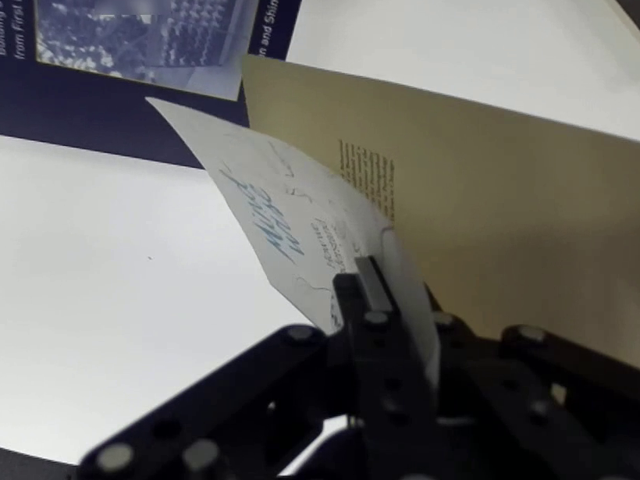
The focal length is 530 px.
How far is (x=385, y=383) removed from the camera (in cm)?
9.7

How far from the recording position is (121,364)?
2.202 feet

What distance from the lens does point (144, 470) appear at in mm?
80

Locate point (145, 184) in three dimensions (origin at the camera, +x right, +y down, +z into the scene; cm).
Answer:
(-16.4, -5.2, 48.9)

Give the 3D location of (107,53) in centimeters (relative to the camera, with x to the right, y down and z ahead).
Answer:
(-14.5, -12.7, 35.0)

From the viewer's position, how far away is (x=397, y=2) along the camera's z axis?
1.334 feet

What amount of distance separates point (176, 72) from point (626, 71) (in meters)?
0.373

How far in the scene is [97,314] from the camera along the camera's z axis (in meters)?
0.604

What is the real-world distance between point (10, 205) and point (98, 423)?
1.345 feet

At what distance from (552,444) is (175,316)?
1.893 feet

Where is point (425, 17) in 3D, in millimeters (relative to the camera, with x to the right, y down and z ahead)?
(81, -172, 417)

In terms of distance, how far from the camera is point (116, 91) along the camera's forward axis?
368mm

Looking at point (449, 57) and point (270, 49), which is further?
point (449, 57)

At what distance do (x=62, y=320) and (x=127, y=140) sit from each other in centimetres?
31.0

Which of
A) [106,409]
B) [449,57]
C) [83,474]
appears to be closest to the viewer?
[83,474]

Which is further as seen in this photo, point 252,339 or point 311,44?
point 252,339

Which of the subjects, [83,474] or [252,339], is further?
[252,339]

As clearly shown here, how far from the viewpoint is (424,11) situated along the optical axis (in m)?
0.414

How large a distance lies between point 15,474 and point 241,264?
8.675 feet

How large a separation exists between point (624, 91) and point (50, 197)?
52.3 centimetres

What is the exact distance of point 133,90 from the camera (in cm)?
36.9

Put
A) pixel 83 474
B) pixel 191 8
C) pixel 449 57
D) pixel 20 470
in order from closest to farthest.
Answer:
pixel 83 474, pixel 191 8, pixel 449 57, pixel 20 470

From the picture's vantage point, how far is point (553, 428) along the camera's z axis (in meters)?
0.088
